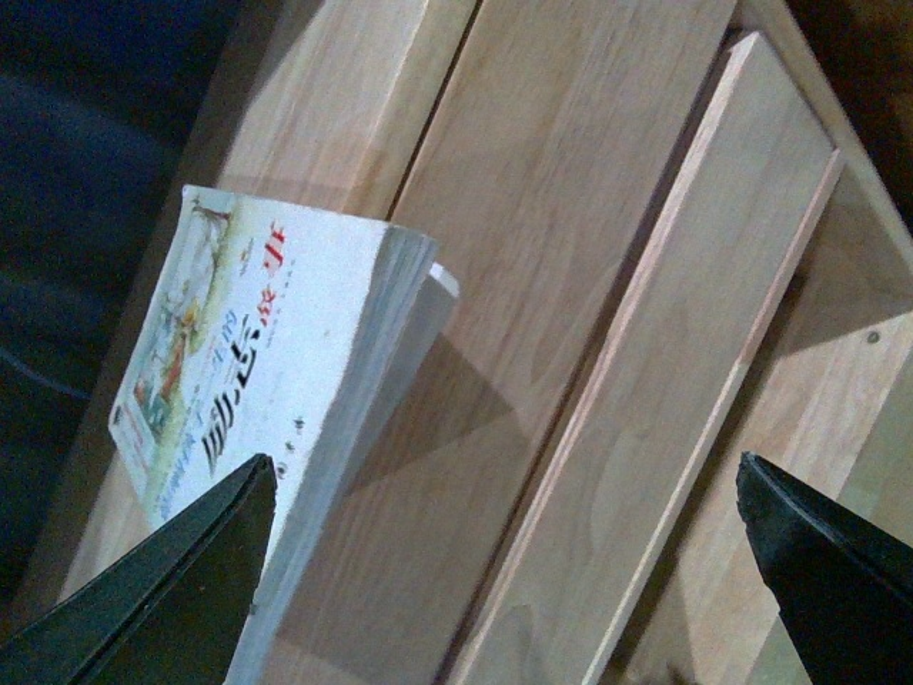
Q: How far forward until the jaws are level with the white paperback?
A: Still 8.5 cm.
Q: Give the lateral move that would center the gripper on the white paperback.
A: Around 5.9 cm left.
